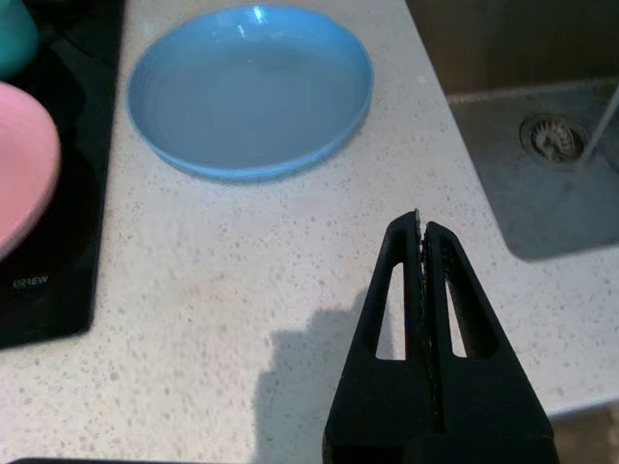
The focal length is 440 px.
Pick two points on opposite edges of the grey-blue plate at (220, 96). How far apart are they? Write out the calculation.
True span ≈ 19.7 cm
Endpoints: (128, 110), (372, 75)
Span in pixels = √((372 - 128)² + (110 - 75)²) = 246 px
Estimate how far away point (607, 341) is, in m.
0.288
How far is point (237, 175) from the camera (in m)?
0.318
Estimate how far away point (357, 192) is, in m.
0.338
